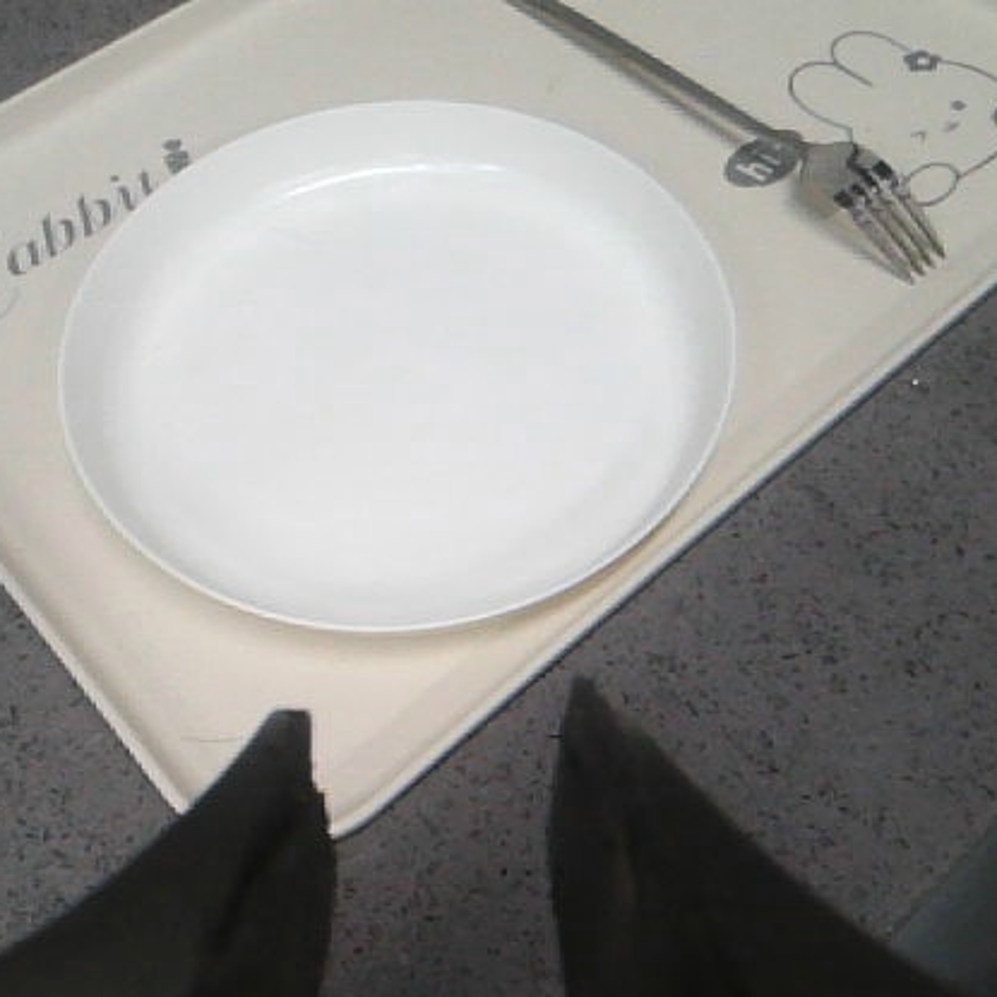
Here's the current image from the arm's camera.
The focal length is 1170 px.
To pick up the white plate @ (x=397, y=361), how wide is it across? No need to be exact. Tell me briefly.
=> Width-wise, the white plate @ (x=397, y=361) comes in at 18 cm.
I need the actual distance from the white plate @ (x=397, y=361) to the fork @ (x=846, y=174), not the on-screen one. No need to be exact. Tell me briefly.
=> From the white plate @ (x=397, y=361) to the fork @ (x=846, y=174) it is 14 cm.
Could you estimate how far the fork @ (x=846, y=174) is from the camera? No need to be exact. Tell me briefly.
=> The range from the camera to the fork @ (x=846, y=174) is 35 cm.
